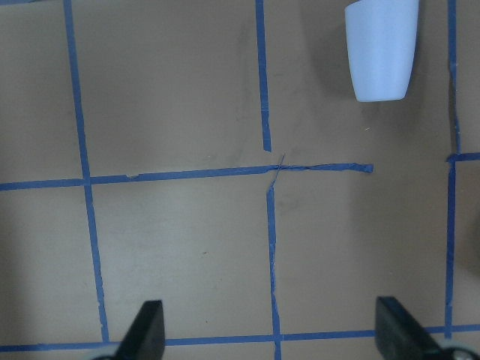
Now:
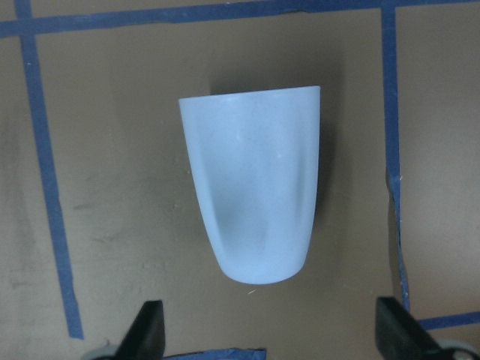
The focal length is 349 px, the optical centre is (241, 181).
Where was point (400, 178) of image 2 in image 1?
[456, 64]
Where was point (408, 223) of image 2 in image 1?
[460, 88]
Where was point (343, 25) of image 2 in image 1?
out of view
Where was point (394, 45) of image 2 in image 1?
out of view
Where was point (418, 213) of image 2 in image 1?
[465, 83]
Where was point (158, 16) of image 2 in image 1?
out of view
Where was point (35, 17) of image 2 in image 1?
out of view
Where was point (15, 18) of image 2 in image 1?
out of view
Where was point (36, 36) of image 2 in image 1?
out of view
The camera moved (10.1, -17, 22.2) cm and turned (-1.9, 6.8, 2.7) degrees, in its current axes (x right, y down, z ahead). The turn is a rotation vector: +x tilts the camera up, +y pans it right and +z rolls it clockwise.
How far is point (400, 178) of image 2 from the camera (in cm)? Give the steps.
In image 1: (456, 64)
Lens distortion: small
Without the rotation = (456, 64) rotated by (1.9, -6.8, -2.7) degrees = (399, 50)
Disparity in y = 50 - 178 = -128 px
Pixels from centre = 50 - 181 = -131 px
Depth = (focal length × move down - pixels from centre × move ahead) / disparity = (349 × (-17) - (-131) × 22.2) / (-128) = (-5933 - (-2908.2)) / (-128) = -3024.8 / (-128) = 23.6 cm
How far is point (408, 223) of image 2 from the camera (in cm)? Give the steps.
In image 1: (460, 88)
Lens distortion: small
Without the rotation = (460, 88) rotated by (1.9, -6.8, -2.7) degrees = (403, 73)
Disparity in y = 73 - 223 = -150 px
Pixels from centre = 73 - 181 = -108 px
Depth = (focal length × move down - pixels from centre × move ahead) / disparity = (349 × (-17) - (-108) × 22.2) / (-150) = (-5933 - (-2397.6)) / (-150) = -3535.4 / (-150) = 23.6 cm
